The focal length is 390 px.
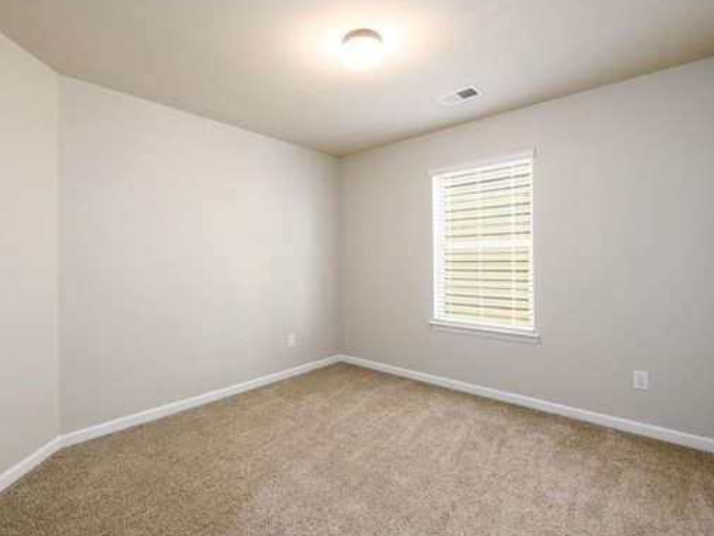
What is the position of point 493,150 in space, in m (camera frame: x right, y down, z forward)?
(1.20, -1.04, 3.52)

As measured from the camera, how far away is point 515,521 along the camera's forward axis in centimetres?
192

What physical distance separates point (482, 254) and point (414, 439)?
180cm

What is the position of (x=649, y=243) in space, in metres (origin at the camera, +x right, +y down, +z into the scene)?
(2.01, -0.17, 2.81)

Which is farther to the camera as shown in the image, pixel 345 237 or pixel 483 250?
pixel 345 237

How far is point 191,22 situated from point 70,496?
261cm

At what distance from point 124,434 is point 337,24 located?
3.05 m

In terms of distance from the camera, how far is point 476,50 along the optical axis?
2.43 m

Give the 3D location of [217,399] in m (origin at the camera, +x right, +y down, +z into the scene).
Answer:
(-1.26, 1.18, 3.48)

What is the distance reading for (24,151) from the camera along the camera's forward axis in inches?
89.4

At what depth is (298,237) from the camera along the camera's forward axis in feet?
14.1

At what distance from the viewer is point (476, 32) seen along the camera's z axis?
87.7 inches

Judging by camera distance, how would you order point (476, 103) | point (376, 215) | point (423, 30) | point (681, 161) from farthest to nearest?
point (376, 215) > point (476, 103) > point (681, 161) > point (423, 30)

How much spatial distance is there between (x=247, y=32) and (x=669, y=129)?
2791mm

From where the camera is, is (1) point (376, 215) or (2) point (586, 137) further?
(1) point (376, 215)

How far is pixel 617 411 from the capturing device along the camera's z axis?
295cm

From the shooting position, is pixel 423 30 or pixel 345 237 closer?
pixel 423 30

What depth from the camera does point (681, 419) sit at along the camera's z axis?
2713mm

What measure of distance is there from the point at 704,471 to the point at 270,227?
12.1 feet

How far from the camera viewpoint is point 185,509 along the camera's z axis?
1949 mm

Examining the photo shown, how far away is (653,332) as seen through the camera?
281cm

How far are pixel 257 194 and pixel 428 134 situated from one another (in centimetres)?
182

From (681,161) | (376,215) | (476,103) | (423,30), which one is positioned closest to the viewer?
(423,30)
